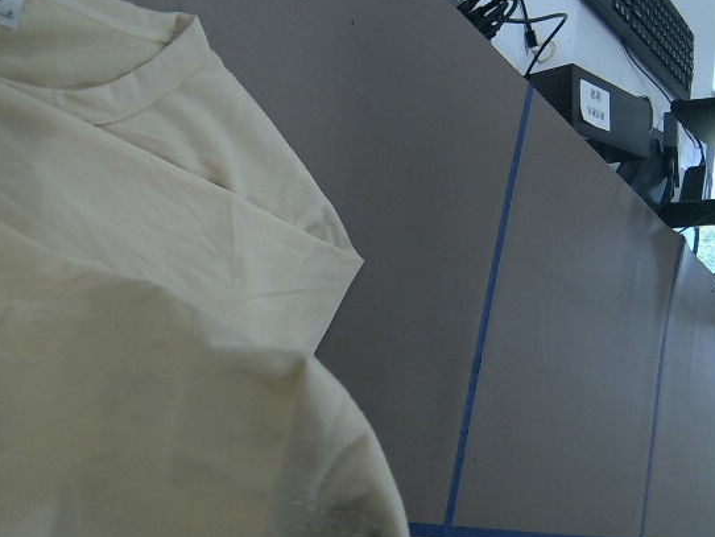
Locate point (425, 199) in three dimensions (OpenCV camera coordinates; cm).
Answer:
(5.2, -5.2, 46.6)

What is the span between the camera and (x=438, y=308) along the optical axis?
0.477 meters

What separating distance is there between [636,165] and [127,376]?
2.802ft

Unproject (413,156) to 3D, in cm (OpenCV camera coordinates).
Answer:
(4.2, -8.4, 45.8)

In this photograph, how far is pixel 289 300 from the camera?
368 mm

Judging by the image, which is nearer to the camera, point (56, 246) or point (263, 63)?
point (56, 246)

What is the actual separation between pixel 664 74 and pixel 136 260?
1.034 metres

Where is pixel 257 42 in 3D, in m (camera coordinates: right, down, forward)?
(-0.059, -0.133, 0.360)

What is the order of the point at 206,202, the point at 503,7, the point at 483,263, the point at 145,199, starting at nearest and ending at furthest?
the point at 145,199
the point at 206,202
the point at 483,263
the point at 503,7

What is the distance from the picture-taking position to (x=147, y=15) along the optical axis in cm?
31.1

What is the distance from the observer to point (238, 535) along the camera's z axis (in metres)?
0.175

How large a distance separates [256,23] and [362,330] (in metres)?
0.206

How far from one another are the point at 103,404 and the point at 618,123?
2.497ft

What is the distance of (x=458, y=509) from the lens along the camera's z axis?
1.612ft

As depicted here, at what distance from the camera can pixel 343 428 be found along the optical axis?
0.177m

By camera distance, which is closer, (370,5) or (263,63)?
(263,63)

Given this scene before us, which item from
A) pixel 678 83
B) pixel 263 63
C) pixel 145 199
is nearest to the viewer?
pixel 145 199

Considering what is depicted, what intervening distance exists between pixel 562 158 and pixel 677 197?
0.574m

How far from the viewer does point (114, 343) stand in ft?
0.714

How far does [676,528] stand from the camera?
832 millimetres

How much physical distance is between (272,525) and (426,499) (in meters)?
0.321

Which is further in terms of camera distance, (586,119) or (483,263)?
(586,119)

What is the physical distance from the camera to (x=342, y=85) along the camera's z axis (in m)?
0.407
